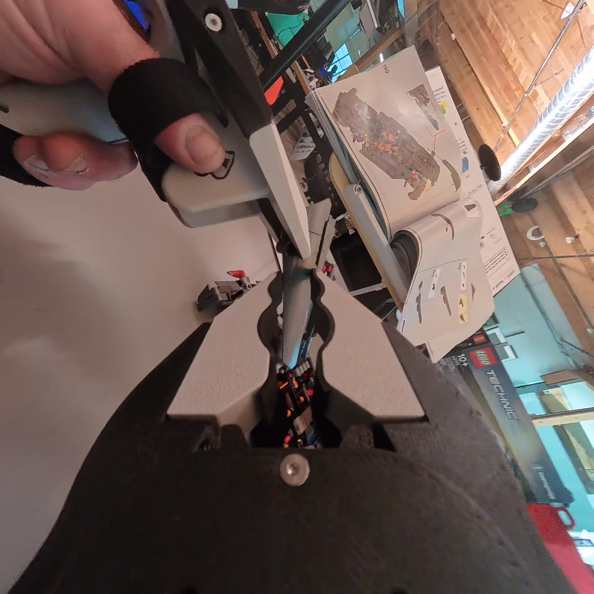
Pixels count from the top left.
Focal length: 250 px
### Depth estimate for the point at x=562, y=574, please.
About 4.1 centimeters

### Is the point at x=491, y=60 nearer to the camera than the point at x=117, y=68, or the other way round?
The point at x=117, y=68

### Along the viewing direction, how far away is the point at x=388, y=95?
About 39.2 centimeters

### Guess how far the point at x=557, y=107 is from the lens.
About 256.8 centimeters

